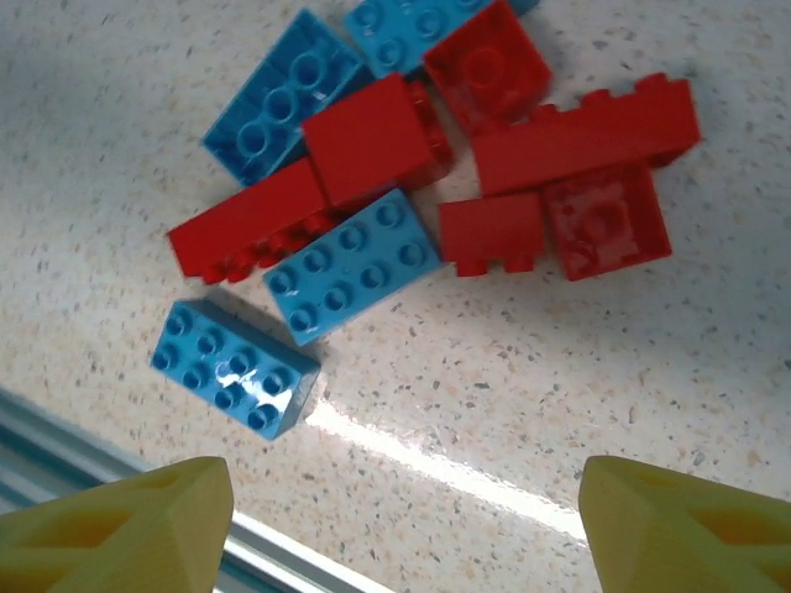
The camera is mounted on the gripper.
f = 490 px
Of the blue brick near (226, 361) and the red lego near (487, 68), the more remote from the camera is the blue brick.
